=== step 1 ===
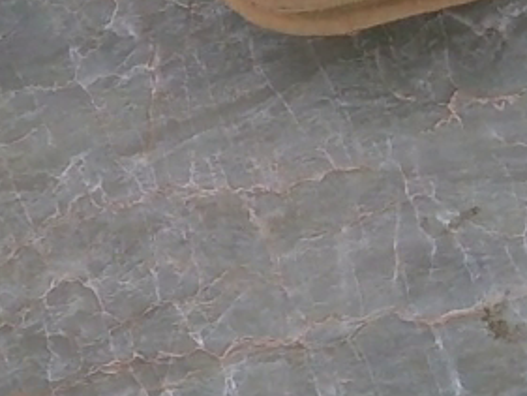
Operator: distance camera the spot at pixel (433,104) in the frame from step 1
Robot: Around 25.5 centimetres.
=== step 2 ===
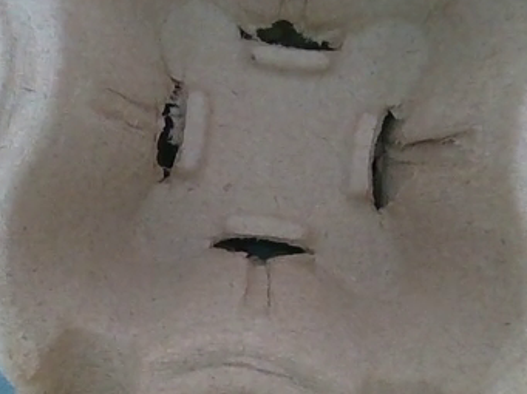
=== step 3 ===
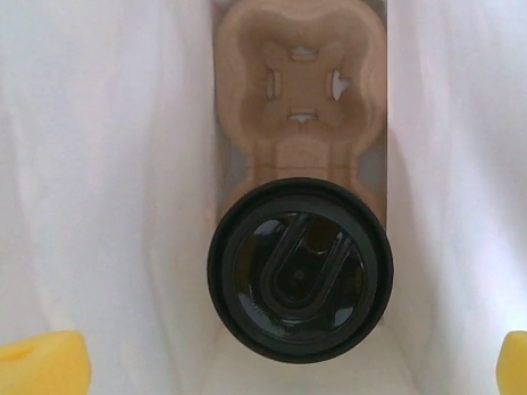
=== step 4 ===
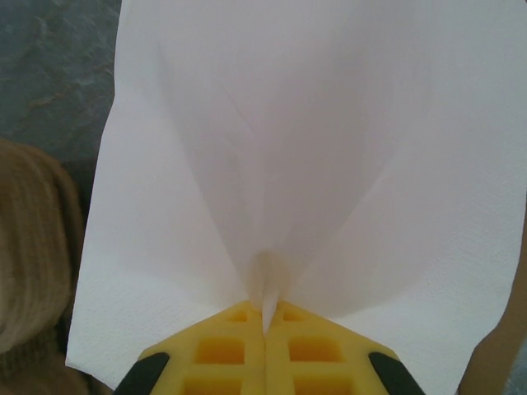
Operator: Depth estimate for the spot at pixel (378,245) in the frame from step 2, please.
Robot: Around 12.1 centimetres.
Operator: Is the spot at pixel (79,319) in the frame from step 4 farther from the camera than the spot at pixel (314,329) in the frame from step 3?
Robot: Nope.
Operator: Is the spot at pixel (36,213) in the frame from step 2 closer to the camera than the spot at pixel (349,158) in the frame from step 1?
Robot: Yep.
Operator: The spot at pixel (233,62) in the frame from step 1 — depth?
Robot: Around 27.2 centimetres.
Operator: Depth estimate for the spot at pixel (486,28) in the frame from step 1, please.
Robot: Around 25.4 centimetres.
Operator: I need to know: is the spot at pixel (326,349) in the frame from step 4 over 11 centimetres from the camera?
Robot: Nope.
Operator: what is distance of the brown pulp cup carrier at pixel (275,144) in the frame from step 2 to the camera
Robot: Around 12.7 centimetres.
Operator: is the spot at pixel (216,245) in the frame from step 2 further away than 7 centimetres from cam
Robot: Yep.
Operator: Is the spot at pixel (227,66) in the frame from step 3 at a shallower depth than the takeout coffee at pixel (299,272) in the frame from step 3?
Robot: Nope.
